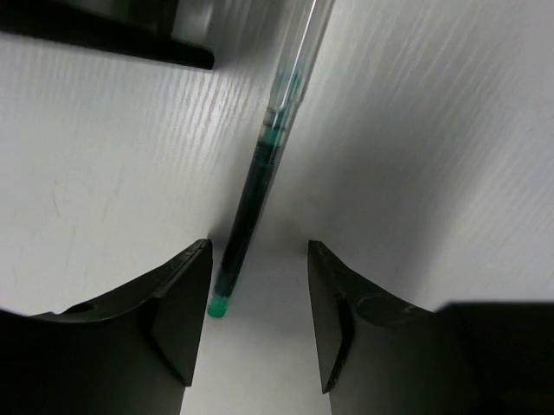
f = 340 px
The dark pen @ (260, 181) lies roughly 3.0 centimeters from the fingertips.
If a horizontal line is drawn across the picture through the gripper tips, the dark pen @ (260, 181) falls above it.
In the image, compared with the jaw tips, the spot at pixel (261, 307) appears lower.
